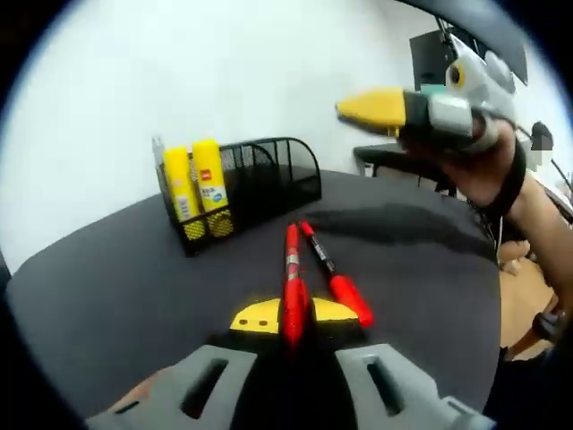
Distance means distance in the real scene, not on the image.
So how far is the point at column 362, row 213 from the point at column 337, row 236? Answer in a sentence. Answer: It comes to 68 mm.
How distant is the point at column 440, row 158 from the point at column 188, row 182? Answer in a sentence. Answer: That's roughly 261 mm.
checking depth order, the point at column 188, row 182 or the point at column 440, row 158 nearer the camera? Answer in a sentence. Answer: The closer one is the point at column 440, row 158.
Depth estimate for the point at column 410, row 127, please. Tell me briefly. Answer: 99 mm from the camera.
